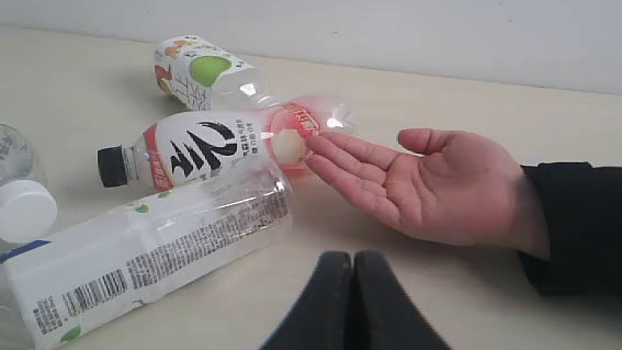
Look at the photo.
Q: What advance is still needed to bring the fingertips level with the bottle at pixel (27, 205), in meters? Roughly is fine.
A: 0.18 m or so.
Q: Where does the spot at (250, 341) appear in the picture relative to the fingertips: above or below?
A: In the picture, the spot at (250, 341) is below the fingertips.
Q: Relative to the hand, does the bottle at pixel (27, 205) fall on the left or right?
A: Should be left.
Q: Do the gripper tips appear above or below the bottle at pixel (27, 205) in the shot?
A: The gripper tips appear below the bottle at pixel (27, 205) in the shot.
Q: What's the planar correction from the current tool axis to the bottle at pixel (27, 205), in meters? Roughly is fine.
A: It's 0.19 m to the left and 0.07 m down.
